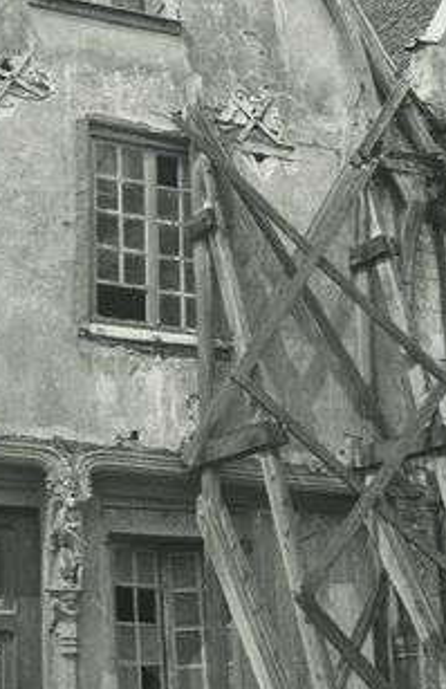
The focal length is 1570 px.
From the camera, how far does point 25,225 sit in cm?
1231

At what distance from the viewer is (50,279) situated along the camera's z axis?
40.5 feet

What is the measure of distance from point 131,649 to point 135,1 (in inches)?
220

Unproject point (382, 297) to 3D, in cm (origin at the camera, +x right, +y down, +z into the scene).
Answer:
(139, -41, 1383)

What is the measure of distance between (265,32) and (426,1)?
303cm

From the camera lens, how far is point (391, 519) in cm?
1216

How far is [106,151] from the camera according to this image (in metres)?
13.1

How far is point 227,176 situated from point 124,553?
315 cm

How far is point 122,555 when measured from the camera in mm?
12508

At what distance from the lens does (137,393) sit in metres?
12.6

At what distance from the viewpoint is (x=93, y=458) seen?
1212 centimetres

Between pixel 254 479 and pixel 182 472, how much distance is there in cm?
80

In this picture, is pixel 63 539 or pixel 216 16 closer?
pixel 63 539

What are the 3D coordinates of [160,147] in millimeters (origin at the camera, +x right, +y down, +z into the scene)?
(-534, -1680, 13332)

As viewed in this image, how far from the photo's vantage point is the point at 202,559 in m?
12.9

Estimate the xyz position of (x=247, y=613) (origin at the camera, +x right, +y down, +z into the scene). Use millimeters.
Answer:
(176, 1961, 11564)

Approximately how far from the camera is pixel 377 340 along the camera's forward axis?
46.2 ft

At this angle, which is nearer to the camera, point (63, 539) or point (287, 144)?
point (63, 539)

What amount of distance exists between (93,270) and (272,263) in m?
1.85

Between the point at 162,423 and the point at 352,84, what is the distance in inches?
158
